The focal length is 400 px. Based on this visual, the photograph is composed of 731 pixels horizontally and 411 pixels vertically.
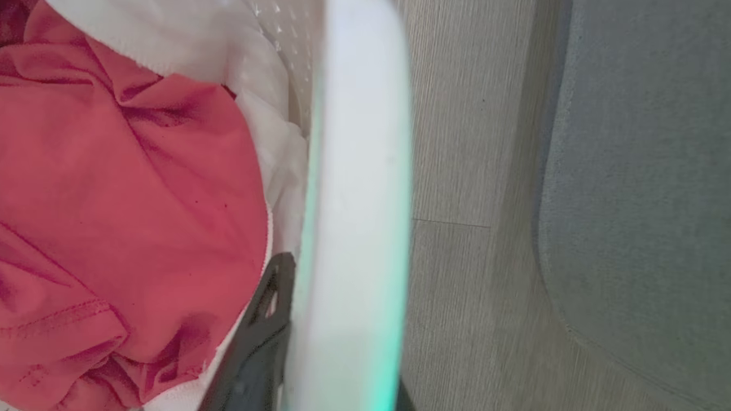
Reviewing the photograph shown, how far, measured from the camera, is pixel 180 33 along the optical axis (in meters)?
0.15

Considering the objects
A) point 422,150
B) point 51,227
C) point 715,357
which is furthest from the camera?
point 422,150

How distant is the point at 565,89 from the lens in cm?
26.3

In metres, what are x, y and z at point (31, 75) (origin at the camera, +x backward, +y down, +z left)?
(-0.142, -0.053, 0.134)

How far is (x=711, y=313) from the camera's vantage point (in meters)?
0.17

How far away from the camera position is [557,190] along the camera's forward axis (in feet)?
0.84

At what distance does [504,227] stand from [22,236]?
0.37m

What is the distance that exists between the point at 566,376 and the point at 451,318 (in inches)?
4.72

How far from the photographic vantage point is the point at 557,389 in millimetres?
410

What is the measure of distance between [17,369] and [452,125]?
0.37 meters

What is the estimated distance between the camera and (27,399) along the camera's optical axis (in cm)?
13.7

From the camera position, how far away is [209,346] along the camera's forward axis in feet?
0.51

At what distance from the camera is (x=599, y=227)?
22.1 centimetres

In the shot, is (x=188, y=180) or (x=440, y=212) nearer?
(x=188, y=180)

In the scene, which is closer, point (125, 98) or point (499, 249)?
point (125, 98)

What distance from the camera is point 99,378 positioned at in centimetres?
15.3

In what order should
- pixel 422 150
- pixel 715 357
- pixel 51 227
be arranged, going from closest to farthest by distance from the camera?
pixel 51 227, pixel 715 357, pixel 422 150

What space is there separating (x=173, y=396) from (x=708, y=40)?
25.4 cm

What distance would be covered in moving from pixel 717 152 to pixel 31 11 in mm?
284

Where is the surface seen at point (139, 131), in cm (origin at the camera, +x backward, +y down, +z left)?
(-14.7, -2.9, 8.8)

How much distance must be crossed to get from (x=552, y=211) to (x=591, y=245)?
0.120 ft

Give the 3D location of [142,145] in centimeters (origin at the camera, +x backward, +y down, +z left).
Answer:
(-14.8, -2.4, 8.8)

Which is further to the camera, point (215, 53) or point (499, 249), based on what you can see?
point (499, 249)
